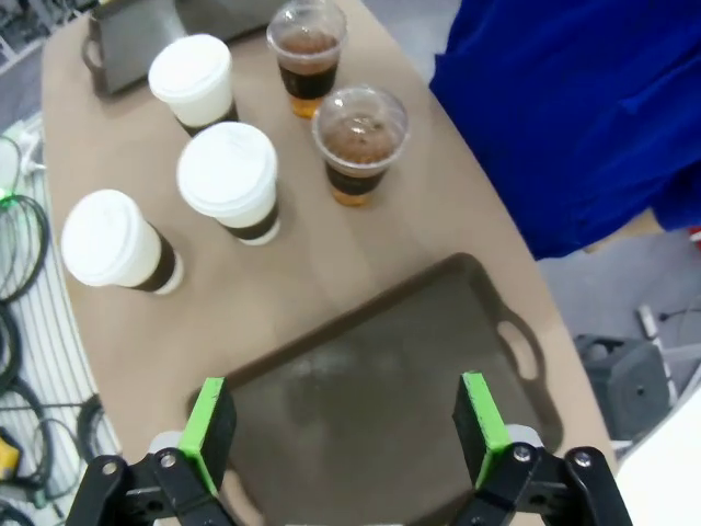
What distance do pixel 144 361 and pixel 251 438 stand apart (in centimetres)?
16.5

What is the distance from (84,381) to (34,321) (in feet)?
0.547

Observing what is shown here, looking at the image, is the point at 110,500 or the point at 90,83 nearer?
the point at 110,500

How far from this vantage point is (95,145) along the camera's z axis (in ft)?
1.633

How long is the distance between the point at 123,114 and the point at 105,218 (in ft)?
1.028

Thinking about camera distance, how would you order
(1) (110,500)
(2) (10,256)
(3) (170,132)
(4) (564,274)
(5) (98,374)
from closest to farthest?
(1) (110,500) → (5) (98,374) → (3) (170,132) → (2) (10,256) → (4) (564,274)

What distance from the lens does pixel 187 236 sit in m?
0.477

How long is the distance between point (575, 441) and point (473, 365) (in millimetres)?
196

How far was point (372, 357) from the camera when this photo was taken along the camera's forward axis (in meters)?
0.457

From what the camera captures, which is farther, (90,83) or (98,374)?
(90,83)

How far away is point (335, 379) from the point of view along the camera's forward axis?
0.450 m

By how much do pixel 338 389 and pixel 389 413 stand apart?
66mm

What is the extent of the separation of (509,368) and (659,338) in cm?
162.7

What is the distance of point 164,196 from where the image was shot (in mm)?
486

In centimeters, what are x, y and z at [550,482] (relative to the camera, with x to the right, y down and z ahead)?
(5.1, 5.3, 8.3)

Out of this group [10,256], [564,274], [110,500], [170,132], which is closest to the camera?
[110,500]

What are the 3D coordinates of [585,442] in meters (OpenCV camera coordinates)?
(0.325, 0.235, 0.450)

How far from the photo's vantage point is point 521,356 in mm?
466

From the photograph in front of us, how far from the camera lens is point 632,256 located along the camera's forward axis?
1529mm

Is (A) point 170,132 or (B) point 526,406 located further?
(A) point 170,132

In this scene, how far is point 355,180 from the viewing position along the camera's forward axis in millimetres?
395

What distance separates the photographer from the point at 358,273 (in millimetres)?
479

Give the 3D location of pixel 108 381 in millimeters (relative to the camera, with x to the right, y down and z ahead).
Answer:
(-312, 141, 432)
